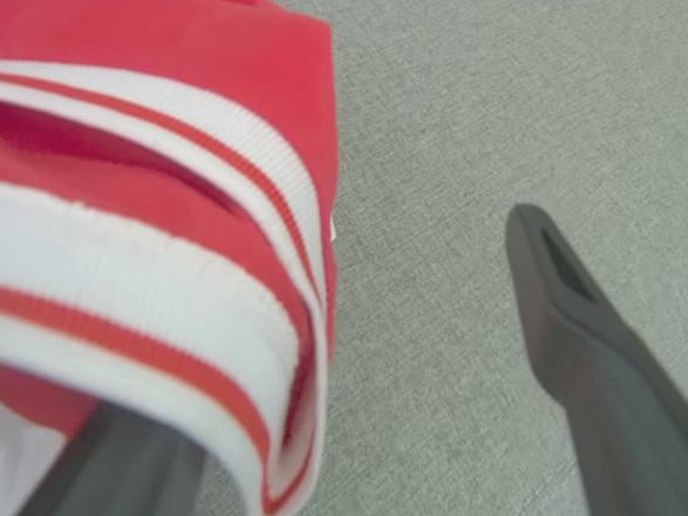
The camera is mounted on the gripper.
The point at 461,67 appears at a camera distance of 28.1 centimeters.
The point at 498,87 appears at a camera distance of 28.1 centimeters.
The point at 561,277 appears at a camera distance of 9.0 centimeters.
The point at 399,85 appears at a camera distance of 26.7 centimeters.
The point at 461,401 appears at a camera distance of 21.5 centimeters.
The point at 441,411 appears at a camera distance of 21.2 centimeters.
